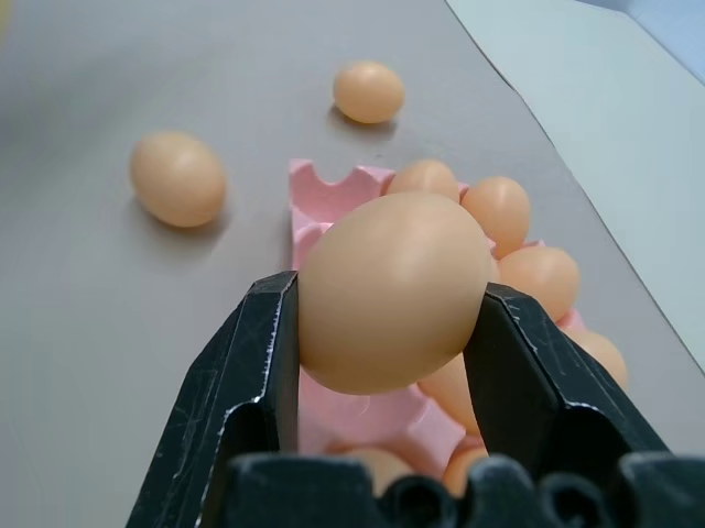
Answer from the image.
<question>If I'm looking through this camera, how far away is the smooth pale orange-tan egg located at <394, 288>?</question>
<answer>8.2 centimetres.</answer>
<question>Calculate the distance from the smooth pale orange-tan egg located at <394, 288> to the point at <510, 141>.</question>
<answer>31.3 centimetres.</answer>
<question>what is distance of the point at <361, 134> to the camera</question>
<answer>29.7 centimetres.</answer>
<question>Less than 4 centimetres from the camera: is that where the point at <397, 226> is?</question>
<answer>No.</answer>
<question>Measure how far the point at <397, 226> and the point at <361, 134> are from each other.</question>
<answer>22.4 centimetres.</answer>
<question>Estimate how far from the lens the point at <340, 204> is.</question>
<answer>23.0 centimetres.</answer>
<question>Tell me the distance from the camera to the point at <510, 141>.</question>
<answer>35.0 centimetres.</answer>
